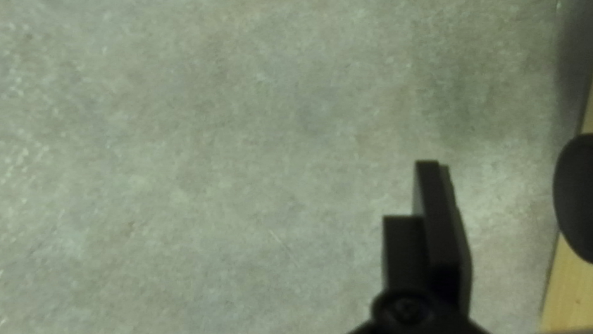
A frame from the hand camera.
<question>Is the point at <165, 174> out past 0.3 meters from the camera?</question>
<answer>no</answer>
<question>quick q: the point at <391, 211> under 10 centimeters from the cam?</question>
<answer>no</answer>
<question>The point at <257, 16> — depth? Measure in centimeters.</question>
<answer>16.4 centimeters</answer>
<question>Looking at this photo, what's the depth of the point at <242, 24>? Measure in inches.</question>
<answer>6.5 inches</answer>
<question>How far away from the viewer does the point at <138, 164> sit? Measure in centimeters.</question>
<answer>17.4 centimeters</answer>
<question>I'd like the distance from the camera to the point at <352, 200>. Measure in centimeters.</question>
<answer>19.3 centimeters</answer>
